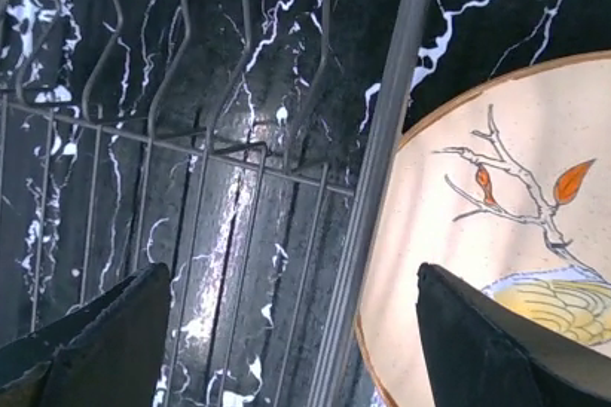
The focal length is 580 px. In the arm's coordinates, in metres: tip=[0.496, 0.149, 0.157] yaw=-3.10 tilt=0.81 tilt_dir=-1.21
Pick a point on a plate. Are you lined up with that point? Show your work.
Plate: at (586, 187)
Going straight down, the gripper lands at: (377, 215)
Error right in the picture ≈ 0.087 m
Error up in the picture ≈ 0.013 m
Picture right, in the arm's axes = (cos(yaw), sin(yaw)) = (cos(-3.10), sin(-3.10)) = (-0.999, -0.042)
Picture up, in the arm's axes = (-sin(yaw), cos(yaw)) = (0.042, -0.999)
Move = error right × picture right + error up × picture up = 0.087 × (-0.999, -0.042) + 0.013 × (0.042, -0.999) = (-0.086, -0.017) m
Goal = tip + move = (0.496, 0.149) + (-0.086, -0.017) = (0.410, 0.132) m
Distance to move = √((-0.086)² + (-0.017)²) = 0.088 m
Lined up (within 0.02 m)? 0.088 ≥ 0.02, so no
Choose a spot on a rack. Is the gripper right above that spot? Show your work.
Rack: at (18, 91)
Going straight down, the gripper lands at: (377, 215)
Error right in the picture ≈ -0.213 m
Error up in the picture ≈ 0.063 m
Picture right, in the arm's axes = (cos(yaw), sin(yaw)) = (cos(-3.10), sin(-3.10)) = (-0.999, -0.042)
Picture up, in the arm's axes = (-sin(yaw), cos(yaw)) = (0.042, -0.999)
Move = error right × picture right + error up × picture up = -0.213 × (-0.999, -0.042) + 0.063 × (0.042, -0.999) = (0.215, -0.054) m
Goal = tip + move = (0.496, 0.149) + (0.215, -0.054) = (0.711, 0.095) m
Distance to move = √(0.215² + (-0.054)²) = 0.222 m
Lined up (within 0.02 m)? 0.222 ≥ 0.02, so no
